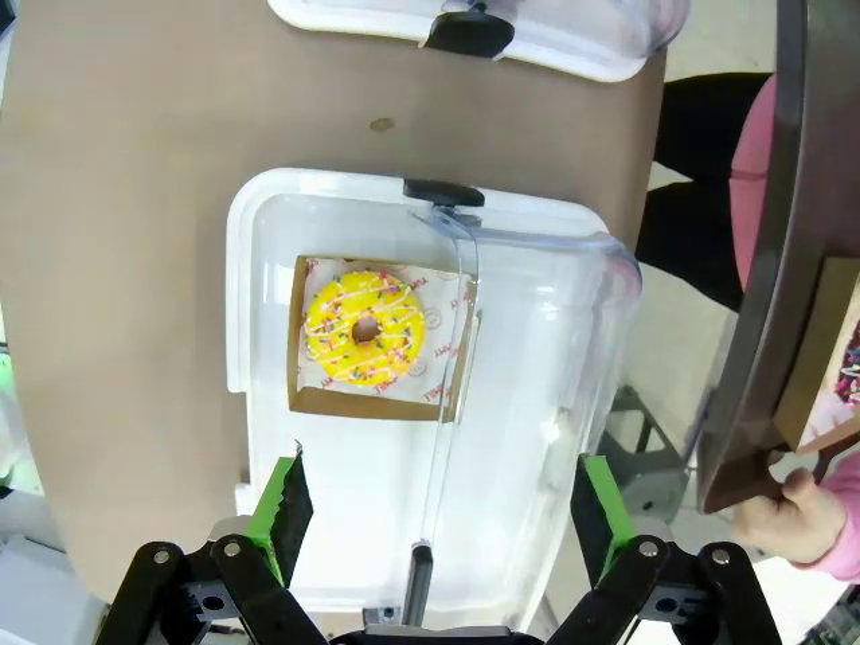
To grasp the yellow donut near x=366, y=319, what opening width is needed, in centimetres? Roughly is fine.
9 centimetres.
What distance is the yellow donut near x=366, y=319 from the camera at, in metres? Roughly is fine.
0.37 metres.
